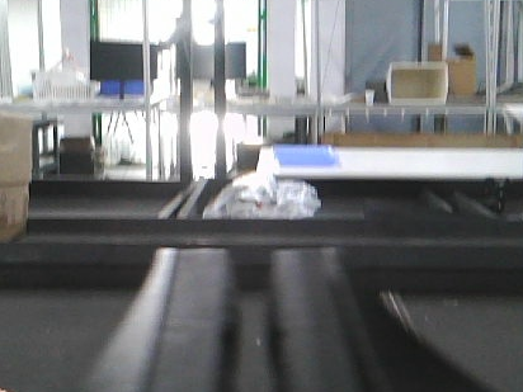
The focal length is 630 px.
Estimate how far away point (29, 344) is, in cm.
82.2
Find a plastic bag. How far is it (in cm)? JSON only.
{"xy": [255, 194], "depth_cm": 171.1}
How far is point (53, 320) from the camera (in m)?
0.890
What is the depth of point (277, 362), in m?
0.078
